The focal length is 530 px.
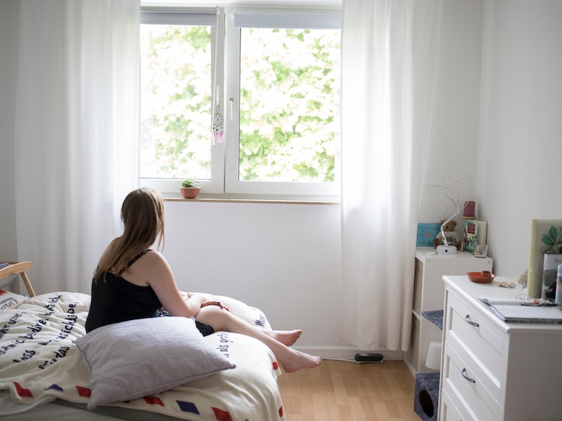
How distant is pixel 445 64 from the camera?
120 inches

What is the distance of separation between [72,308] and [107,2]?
5.57ft

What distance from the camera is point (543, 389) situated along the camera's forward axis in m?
1.62

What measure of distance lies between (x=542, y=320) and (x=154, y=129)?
2.43 metres

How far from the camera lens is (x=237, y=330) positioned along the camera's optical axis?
223cm

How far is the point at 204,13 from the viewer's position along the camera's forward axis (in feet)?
10.3

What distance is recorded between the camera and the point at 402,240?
3032 mm

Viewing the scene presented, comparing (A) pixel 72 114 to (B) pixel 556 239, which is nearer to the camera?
(B) pixel 556 239

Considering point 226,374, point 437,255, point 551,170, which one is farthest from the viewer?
point 437,255

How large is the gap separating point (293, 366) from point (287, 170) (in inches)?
53.9

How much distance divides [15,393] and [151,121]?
6.52 ft

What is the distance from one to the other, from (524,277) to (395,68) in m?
1.38

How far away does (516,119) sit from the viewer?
2.58m

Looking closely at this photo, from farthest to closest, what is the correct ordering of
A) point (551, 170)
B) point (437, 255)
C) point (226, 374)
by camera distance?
1. point (437, 255)
2. point (551, 170)
3. point (226, 374)

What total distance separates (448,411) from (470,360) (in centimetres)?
35

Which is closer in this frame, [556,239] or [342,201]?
[556,239]

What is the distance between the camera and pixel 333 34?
321cm

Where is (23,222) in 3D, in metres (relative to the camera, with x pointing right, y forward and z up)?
(-1.50, 3.08, -0.07)

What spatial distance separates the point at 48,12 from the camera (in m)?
3.01

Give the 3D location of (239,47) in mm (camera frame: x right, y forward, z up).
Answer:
(-248, 3212, 984)

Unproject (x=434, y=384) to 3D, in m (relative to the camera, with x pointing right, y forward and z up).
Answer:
(0.71, 2.45, -0.80)

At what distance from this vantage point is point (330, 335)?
327cm

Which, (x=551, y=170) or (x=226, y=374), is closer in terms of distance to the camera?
(x=226, y=374)
